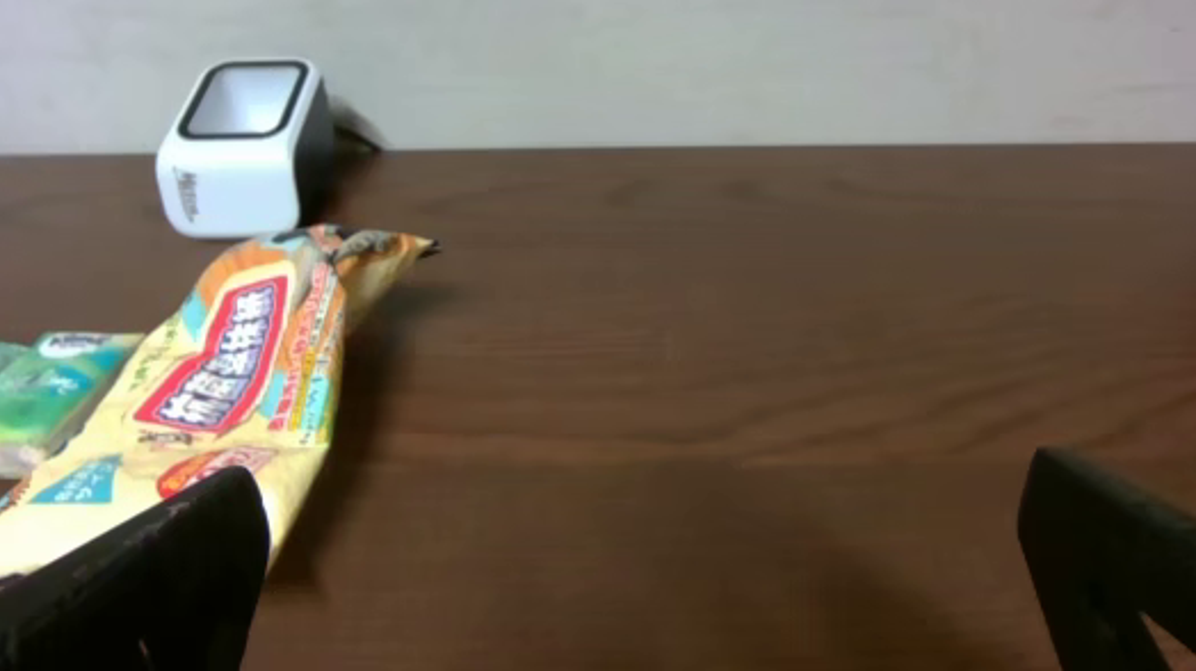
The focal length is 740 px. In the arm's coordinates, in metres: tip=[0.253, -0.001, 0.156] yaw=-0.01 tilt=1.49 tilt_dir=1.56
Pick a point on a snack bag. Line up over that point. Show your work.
Snack bag: pixel (215, 405)
Going straight down, the gripper lands: below the picture
Offset right in the picture ≈ -0.172 m
Offset up in the picture ≈ 0.165 m
Picture right, in the arm's axes = (cos(yaw), sin(yaw)) = (cos(-0.01), sin(-0.01)) = (1.000, -0.010)
Picture up, in the arm's axes = (-sin(yaw), cos(yaw)) = (0.010, 1.000)
Move = offset right × picture right + offset up × picture up = -0.172 × (1.000, -0.010) + 0.165 × (0.010, 1.000) = (-0.170, 0.167) m
New position = tip + move = (0.253, -0.001) + (-0.170, 0.167) = (0.083, 0.166) m
Length of the move = √((-0.170)² + 0.167²) = 0.238 m
Lined up to begin with (within 0.02 m)? 0.238 ≥ 0.02, so no
